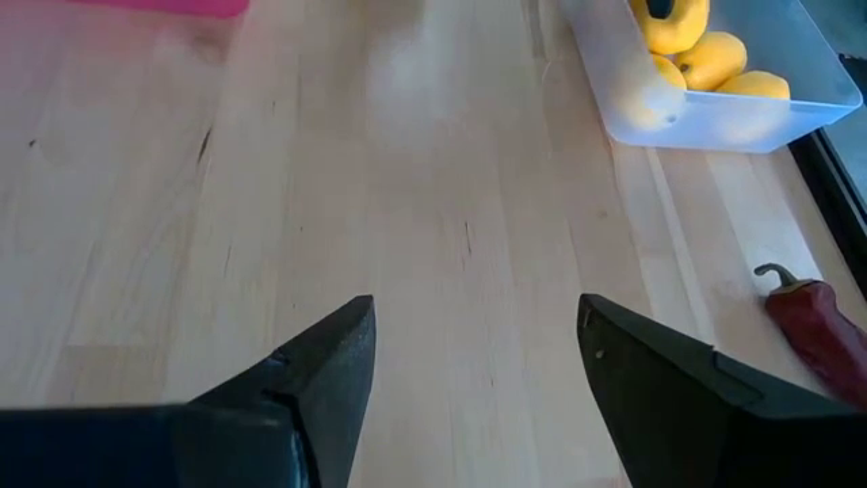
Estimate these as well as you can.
Would pushing the brighter yellow fruit at [672, 33] to the right, as seen from the camera, move it toward the red chili at [827, 339]?
Yes.
A cursor meant for the brighter yellow fruit at [672, 33] was placed on the red chili at [827, 339] by mistake. Which direction, as seen in this photo, corrects it: left or right?
Left.
If you convert top-origin pixel y to y-up coordinates using y' = height - y, which has the larger y', the brighter yellow fruit at [672, 33] or the red chili at [827, 339]?
The brighter yellow fruit.
Using top-left origin pixel coordinates, which of the brighter yellow fruit at [672, 33] or the red chili at [827, 339] has the maximum vertical coordinate?
The red chili.
